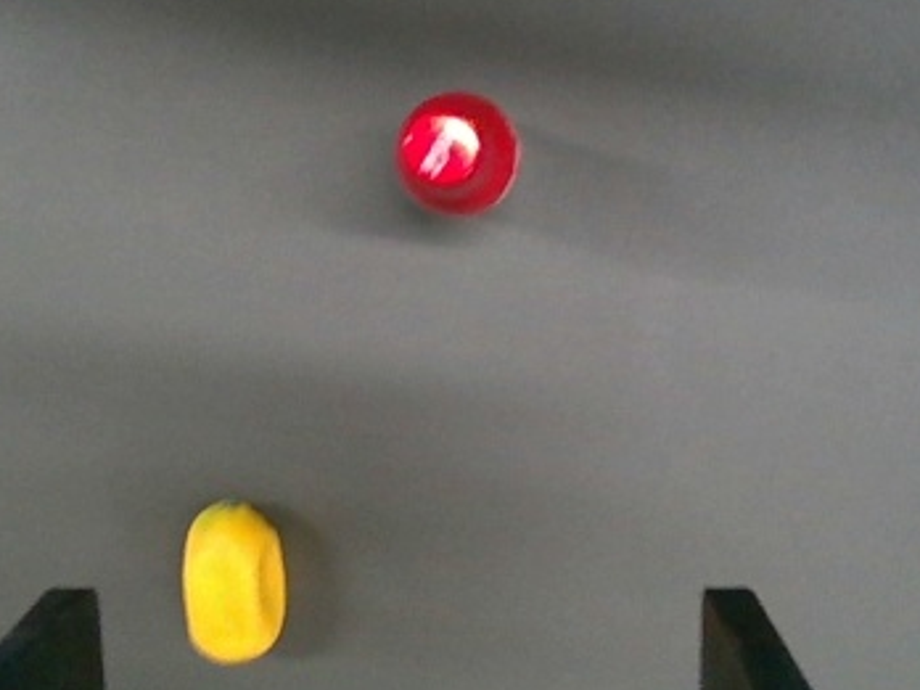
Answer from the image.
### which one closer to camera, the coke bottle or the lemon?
the coke bottle

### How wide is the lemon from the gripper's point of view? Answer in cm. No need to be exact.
5 cm

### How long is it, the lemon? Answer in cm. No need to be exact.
8 cm

